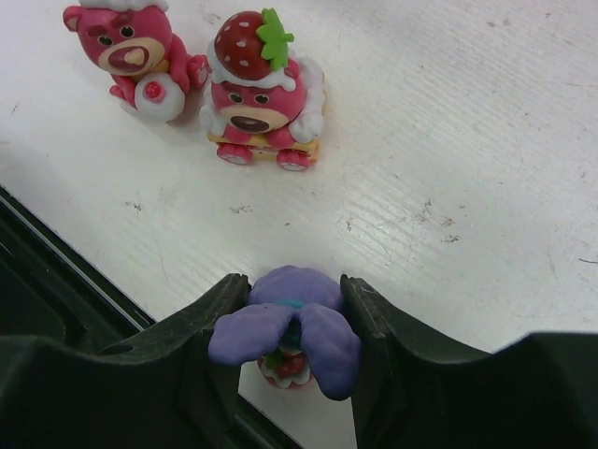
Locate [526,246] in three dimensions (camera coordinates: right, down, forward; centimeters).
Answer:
(10.2, 1.0, 16.1)

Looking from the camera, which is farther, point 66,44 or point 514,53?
point 66,44

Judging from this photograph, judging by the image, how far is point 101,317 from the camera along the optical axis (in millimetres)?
176

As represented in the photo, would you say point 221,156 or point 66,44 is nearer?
point 221,156

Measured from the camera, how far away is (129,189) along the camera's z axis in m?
0.185

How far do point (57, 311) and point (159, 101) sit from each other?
0.364 ft

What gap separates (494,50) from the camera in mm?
176

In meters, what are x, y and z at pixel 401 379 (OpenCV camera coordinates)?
(0.019, 0.029, 0.068)

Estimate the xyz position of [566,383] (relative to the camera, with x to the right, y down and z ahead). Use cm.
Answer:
(2.4, 1.4, 3.2)

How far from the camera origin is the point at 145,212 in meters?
0.182

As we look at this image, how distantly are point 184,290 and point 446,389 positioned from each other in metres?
0.144

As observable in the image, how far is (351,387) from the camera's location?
86 millimetres

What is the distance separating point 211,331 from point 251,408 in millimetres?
97

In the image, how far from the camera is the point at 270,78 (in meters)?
0.123

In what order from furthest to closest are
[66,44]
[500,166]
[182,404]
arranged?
[66,44] → [500,166] → [182,404]

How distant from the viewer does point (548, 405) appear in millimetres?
34

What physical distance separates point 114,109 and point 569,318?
0.238 m

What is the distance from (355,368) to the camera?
0.284 feet

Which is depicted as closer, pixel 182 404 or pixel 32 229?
pixel 182 404

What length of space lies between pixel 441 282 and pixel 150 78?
0.158m

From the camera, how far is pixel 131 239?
18.1 centimetres

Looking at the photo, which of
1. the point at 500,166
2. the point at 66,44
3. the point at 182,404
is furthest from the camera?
the point at 66,44

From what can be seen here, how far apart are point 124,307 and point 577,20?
25.7 centimetres
